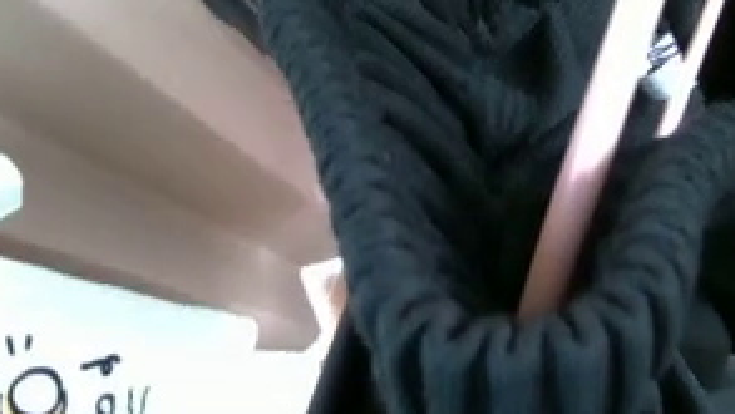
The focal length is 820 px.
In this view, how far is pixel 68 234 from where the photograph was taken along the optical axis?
2.484 feet

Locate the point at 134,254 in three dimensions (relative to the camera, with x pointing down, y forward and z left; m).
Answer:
(0.049, 0.844, 0.237)

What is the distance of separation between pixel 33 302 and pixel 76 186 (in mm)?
222

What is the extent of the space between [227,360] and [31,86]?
0.29 meters

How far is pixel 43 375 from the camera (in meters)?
0.55

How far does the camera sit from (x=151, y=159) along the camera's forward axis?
83.2cm

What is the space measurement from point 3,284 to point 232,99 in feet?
1.13

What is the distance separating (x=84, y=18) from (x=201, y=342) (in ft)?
1.00

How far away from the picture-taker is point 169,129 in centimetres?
80.8

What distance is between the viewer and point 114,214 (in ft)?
2.72

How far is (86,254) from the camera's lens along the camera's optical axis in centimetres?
77.5

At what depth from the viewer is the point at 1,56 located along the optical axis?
0.65 meters

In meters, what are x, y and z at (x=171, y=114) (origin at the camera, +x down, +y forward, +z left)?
(-0.089, 0.793, 0.186)

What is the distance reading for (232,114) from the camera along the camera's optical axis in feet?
2.83

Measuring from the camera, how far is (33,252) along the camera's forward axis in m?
0.71

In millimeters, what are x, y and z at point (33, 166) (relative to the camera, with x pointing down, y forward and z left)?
(-35, 738, 295)
